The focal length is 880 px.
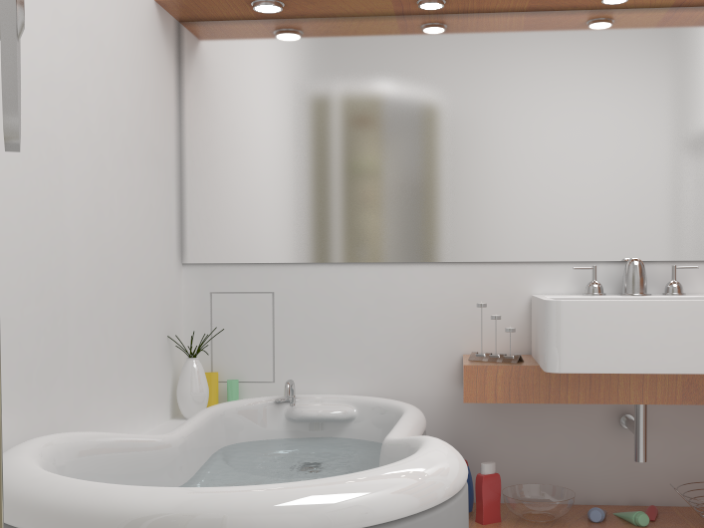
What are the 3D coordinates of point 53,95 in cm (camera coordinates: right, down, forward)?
(-75, -43, 228)

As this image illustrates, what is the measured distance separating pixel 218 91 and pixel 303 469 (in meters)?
1.46

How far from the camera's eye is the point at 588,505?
3102 millimetres

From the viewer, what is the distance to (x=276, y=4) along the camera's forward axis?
303 cm

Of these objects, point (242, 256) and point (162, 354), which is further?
point (242, 256)

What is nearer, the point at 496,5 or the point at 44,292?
the point at 44,292

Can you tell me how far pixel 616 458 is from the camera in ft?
10.2

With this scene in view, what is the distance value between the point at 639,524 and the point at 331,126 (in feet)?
5.70

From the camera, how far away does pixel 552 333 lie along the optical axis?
2.61 metres

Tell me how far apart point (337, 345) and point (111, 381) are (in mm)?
900

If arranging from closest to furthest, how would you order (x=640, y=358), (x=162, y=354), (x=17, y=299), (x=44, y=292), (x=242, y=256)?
1. (x=17, y=299)
2. (x=44, y=292)
3. (x=640, y=358)
4. (x=162, y=354)
5. (x=242, y=256)

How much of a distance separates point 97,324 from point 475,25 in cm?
168

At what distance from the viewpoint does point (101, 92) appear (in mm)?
2578

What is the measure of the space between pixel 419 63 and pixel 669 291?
119cm

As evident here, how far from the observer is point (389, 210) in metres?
3.20

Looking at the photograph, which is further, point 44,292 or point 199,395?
point 199,395

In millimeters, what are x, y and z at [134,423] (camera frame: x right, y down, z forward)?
(-685, 505, 2797)

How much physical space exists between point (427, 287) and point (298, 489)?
178 cm

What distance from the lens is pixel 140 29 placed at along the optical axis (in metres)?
2.90

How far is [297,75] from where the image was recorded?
3243 millimetres

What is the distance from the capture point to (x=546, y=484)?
3059 millimetres

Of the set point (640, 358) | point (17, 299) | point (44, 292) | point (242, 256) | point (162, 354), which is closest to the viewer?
point (17, 299)

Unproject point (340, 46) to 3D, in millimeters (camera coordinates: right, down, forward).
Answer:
(-42, -785, 3226)
